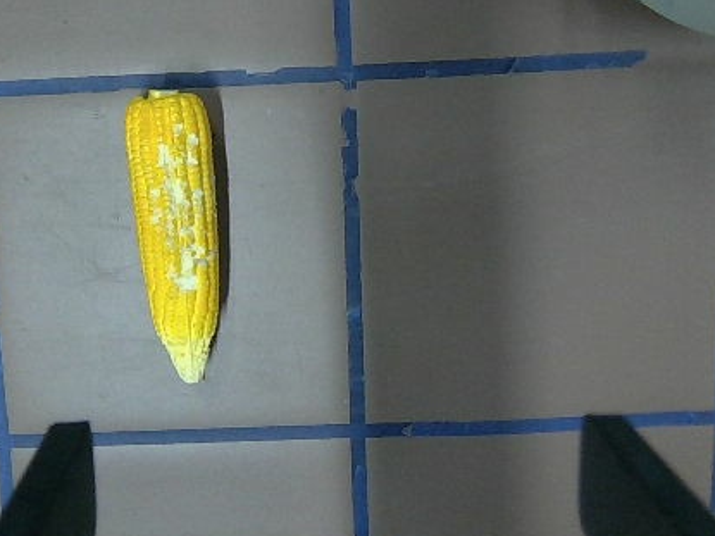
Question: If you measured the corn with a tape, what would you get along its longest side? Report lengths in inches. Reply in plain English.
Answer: In real life, the corn is about 7.1 in long.

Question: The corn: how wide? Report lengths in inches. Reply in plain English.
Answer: The physical width of the corn comes out to 1.8 in.

